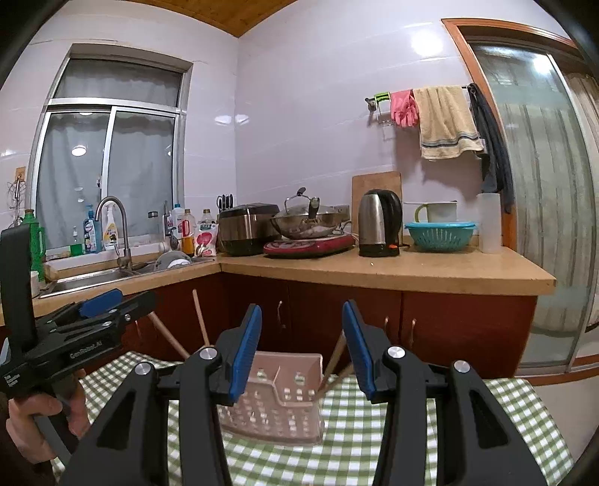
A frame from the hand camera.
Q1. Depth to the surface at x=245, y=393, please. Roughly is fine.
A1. 0.25 meters

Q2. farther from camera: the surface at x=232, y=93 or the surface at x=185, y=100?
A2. the surface at x=232, y=93

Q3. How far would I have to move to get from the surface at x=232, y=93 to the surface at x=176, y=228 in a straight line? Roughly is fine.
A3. 1.29 meters

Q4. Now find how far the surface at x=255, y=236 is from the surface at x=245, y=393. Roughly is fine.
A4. 0.84 meters

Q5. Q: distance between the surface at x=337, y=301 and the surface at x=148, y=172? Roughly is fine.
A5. 1.52 meters

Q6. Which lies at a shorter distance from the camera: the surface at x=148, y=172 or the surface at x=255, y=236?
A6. the surface at x=255, y=236

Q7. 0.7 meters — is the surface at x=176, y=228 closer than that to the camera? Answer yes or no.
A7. no

